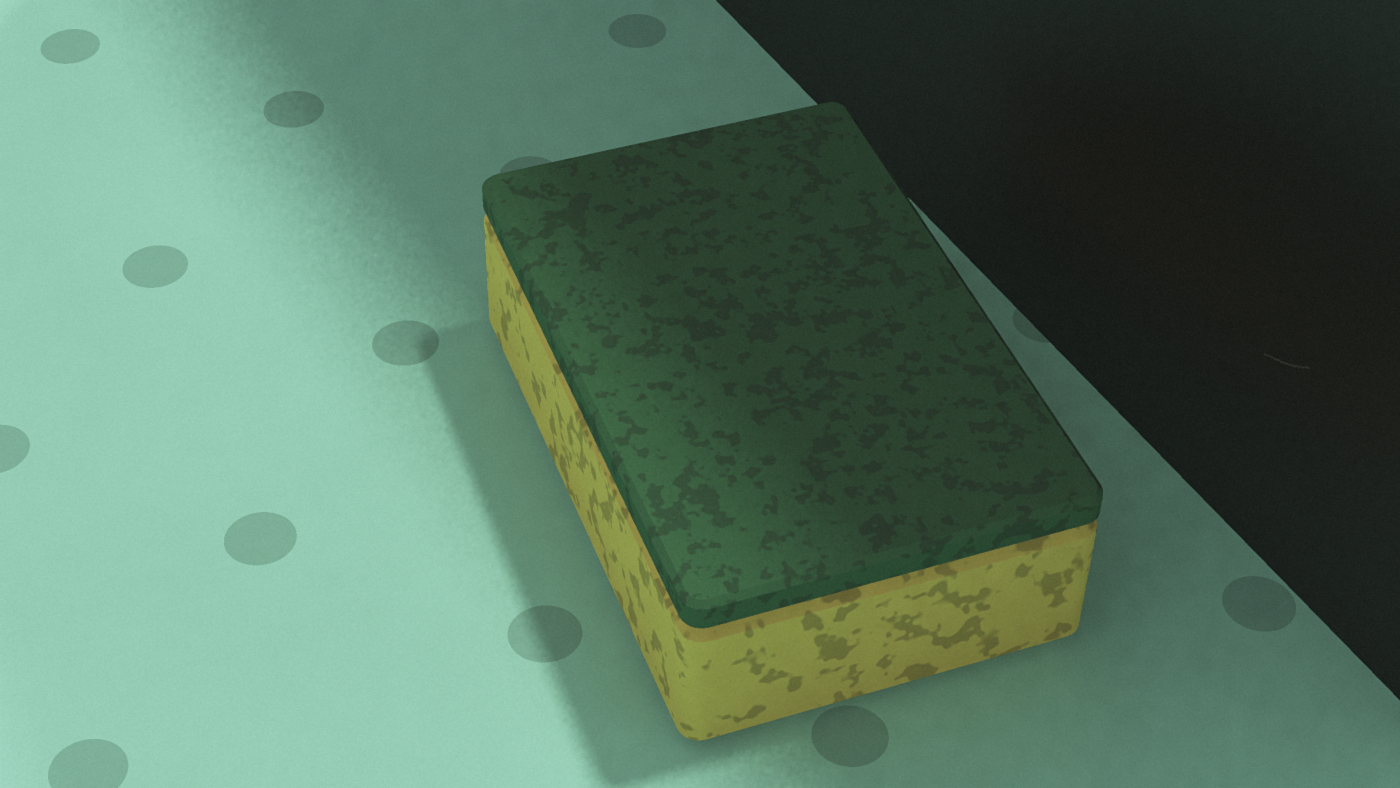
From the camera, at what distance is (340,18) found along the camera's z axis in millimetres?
499

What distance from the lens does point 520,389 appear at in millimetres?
423

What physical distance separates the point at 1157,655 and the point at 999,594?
31 millimetres

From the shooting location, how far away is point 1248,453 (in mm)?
391

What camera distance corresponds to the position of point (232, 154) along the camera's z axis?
0.47 meters

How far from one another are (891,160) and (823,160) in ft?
0.16

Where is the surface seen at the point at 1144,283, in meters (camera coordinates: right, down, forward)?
(0.072, -0.018, 0.401)

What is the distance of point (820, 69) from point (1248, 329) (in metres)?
0.12

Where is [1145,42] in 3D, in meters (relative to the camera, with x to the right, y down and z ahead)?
(0.068, -0.053, 0.378)

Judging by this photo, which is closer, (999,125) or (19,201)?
(999,125)

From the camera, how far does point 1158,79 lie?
378 millimetres

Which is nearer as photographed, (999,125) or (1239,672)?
(1239,672)

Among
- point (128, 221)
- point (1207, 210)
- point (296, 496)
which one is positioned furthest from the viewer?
point (128, 221)

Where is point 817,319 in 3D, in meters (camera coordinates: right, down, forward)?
(0.018, -0.012, 0.389)

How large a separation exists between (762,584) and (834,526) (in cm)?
1.5

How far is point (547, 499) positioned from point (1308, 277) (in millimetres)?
126

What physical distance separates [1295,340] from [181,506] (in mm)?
178

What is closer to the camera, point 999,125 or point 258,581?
point 258,581

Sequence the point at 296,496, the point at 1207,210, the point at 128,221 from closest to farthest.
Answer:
the point at 1207,210
the point at 296,496
the point at 128,221

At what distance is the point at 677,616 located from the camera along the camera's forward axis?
1.161 feet

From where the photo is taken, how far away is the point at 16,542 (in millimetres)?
396

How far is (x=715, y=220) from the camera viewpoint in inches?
15.97

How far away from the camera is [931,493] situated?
1.188ft
